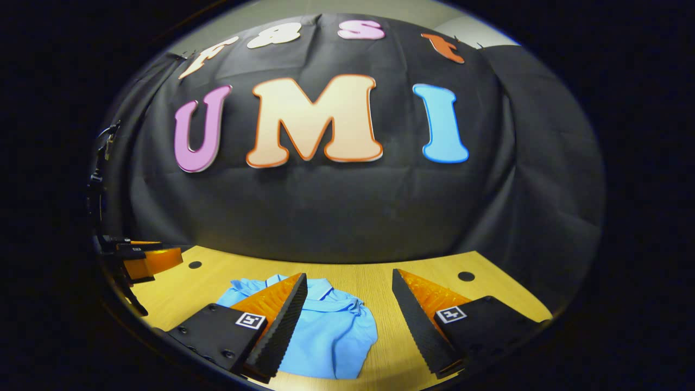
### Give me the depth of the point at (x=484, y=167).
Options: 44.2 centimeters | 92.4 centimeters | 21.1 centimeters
44.2 centimeters

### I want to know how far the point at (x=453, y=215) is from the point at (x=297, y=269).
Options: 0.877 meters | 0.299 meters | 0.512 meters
0.512 meters

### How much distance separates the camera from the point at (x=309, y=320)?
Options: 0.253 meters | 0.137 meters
0.253 meters

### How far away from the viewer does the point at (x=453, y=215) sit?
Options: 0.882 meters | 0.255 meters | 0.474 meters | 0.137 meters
0.474 meters

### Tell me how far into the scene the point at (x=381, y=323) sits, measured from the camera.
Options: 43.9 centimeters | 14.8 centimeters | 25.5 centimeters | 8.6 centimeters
25.5 centimeters

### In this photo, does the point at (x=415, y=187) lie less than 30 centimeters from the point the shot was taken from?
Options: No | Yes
No

